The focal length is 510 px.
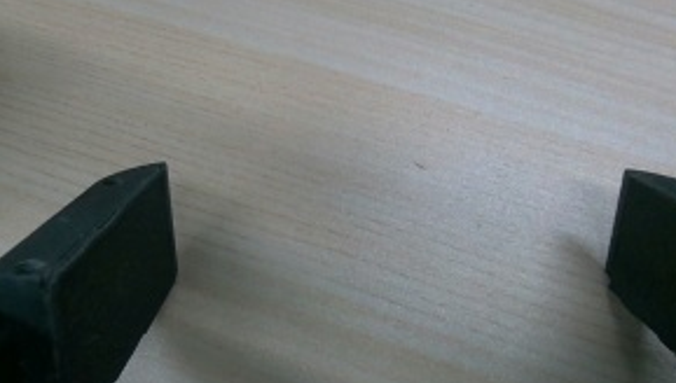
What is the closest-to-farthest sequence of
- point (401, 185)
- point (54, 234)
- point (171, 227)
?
point (54, 234), point (171, 227), point (401, 185)

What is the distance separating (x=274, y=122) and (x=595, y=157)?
0.238 feet

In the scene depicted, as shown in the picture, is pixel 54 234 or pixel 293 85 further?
pixel 293 85

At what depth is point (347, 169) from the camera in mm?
112

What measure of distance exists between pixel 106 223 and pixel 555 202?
0.284 feet

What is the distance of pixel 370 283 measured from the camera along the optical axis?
101 millimetres

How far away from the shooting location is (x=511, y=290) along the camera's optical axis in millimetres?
100

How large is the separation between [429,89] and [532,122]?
25 mm

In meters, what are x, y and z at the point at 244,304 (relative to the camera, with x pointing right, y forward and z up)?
(-0.018, 0.100, -0.022)

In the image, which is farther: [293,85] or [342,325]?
[293,85]

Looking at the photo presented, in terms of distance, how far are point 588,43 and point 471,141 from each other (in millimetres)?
44

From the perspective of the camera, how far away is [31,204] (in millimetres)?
109

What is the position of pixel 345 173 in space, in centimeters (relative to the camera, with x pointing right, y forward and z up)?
(0.2, 11.1, 0.4)

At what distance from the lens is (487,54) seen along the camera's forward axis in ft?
0.407

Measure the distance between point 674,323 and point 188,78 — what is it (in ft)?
0.356

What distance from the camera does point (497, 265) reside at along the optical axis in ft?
0.336

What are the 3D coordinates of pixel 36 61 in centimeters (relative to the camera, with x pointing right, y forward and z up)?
(-7.5, 12.5, 3.2)

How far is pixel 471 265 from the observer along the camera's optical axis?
4.03 inches

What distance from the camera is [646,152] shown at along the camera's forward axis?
11.2 centimetres

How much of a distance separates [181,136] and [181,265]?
1.18 inches

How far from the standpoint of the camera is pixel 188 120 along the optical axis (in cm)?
11.7

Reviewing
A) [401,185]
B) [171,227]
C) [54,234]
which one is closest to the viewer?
[54,234]

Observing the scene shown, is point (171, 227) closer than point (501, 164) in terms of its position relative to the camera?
Yes
